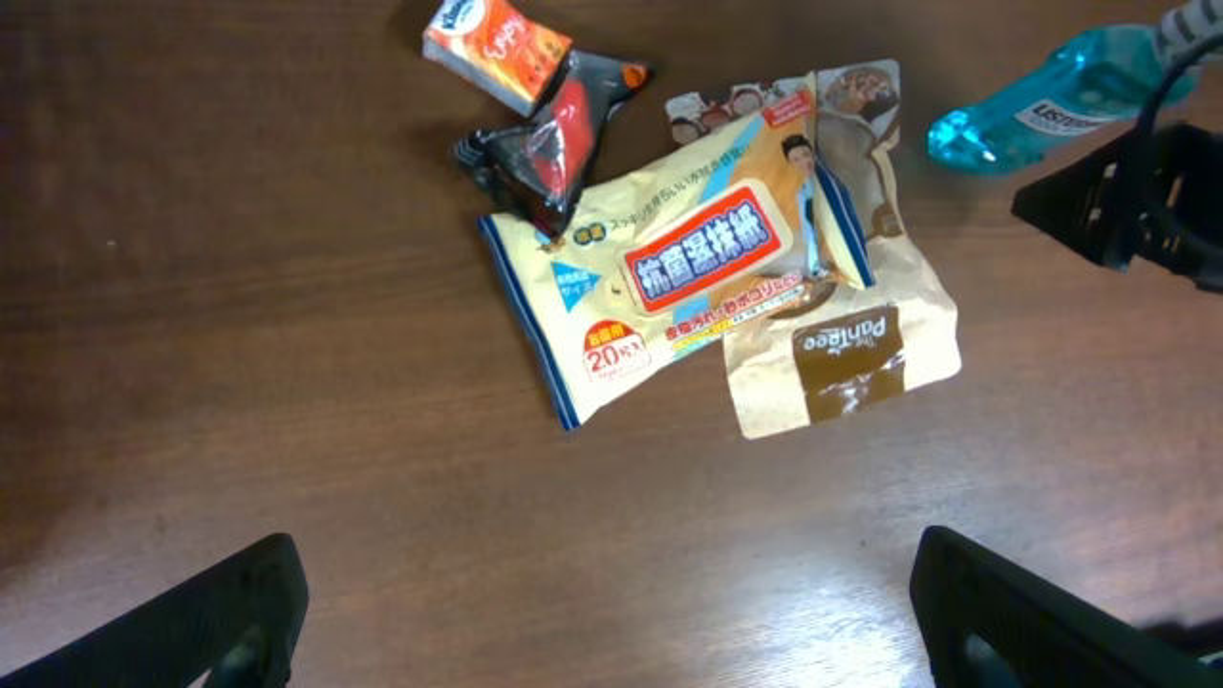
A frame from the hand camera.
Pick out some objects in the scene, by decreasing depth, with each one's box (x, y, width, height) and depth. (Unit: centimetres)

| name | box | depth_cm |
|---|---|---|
| beige brown snack bag | [724, 61, 237, 377] | 39.4 |
| black red candy wrapper | [455, 50, 197, 187] | 36.2 |
| white blue snack package | [480, 75, 386, 355] | 36.2 |
| orange snack packet | [422, 0, 149, 117] | 36.0 |

